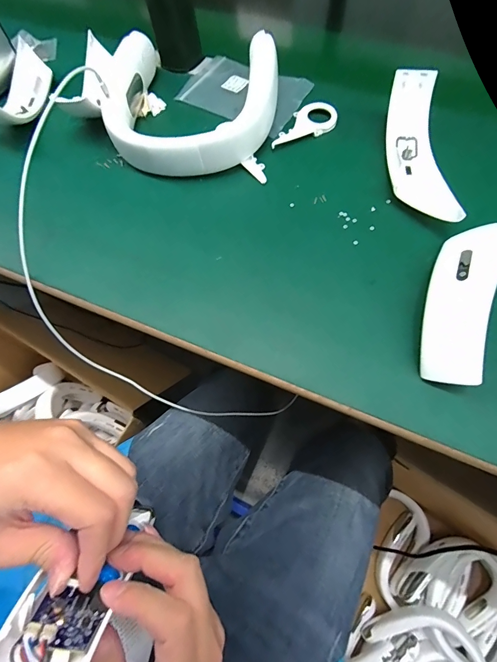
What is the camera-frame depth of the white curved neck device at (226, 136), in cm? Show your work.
Opposite edges: (101, 104), (277, 104)
Physical size across the line of sight ≈ 20.0 cm
Size in pixels = 277 − 101 = 176 px
Focal length ≈ 350 px
Distance from the camera = focal length × physical size ÷ size in pixels = 350 × 20.0 ÷ 176 = 39.8 cm
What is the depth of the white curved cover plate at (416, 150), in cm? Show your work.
Opposite edges: (401, 69), (432, 217)
Physical size across the line of sight ≈ 15.4 cm
Size in pixels = √((432 − 401)² + (217 − 69)²) = 151 px
Distance from the camera = focal length × physical size ÷ size in pixels = 350 × 15.4 ÷ 151 = 35.7 cm
